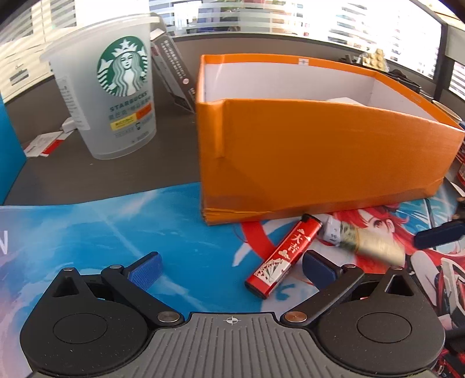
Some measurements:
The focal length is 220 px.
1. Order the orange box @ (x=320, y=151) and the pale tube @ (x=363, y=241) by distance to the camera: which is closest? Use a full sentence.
Comparing how far the orange box @ (x=320, y=151) and the pale tube @ (x=363, y=241) are from the camera, the nearer is the orange box.
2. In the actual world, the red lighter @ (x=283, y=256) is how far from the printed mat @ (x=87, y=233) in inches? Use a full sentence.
The distance separating the red lighter @ (x=283, y=256) and the printed mat @ (x=87, y=233) is roughly 6.8in.
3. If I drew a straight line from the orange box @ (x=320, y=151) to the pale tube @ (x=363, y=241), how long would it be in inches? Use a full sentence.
Taking depth into account, the orange box @ (x=320, y=151) and the pale tube @ (x=363, y=241) are 3.3in apart.
